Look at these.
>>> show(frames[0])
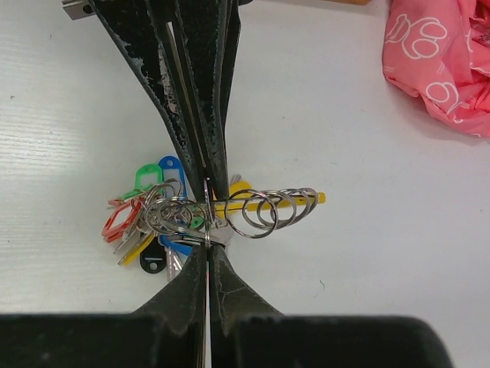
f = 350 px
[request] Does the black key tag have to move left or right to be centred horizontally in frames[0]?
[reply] Right.
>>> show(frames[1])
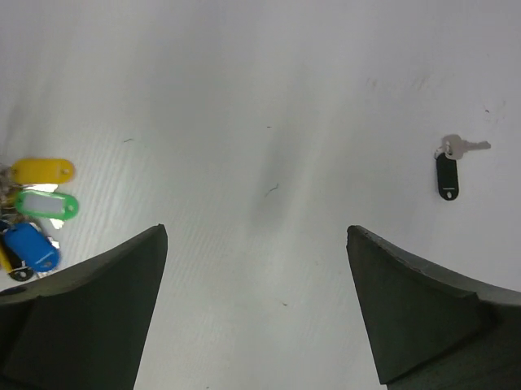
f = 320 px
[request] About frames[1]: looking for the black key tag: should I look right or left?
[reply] Right.
